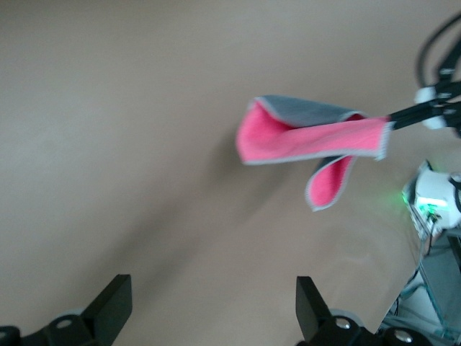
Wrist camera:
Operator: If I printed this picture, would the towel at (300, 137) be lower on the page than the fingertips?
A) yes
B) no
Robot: B
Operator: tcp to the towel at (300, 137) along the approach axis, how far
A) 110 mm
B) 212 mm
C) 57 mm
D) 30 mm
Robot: B
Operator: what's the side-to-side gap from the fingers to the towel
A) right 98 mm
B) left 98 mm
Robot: A
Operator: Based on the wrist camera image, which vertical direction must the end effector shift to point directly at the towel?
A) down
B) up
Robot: B
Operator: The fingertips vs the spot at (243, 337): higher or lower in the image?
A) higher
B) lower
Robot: A
